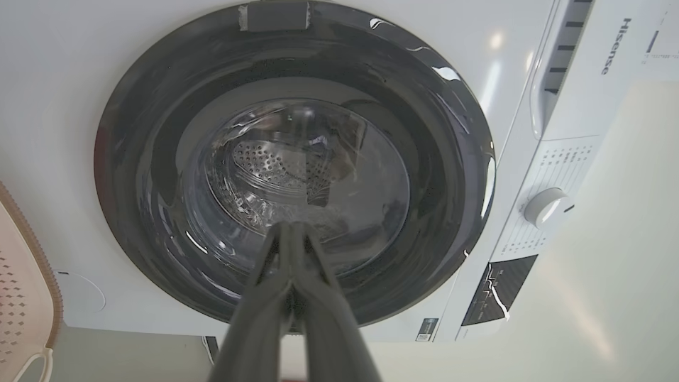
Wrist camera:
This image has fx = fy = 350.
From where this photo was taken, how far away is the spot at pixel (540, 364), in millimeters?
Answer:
990 mm
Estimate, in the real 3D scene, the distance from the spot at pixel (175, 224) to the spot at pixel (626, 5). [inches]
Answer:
24.4 in
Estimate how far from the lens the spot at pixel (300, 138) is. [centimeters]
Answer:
49.9 cm
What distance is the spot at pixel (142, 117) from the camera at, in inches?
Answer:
16.2 in
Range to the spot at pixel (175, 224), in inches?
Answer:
19.7 in
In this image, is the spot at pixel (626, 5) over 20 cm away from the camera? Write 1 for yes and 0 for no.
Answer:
1
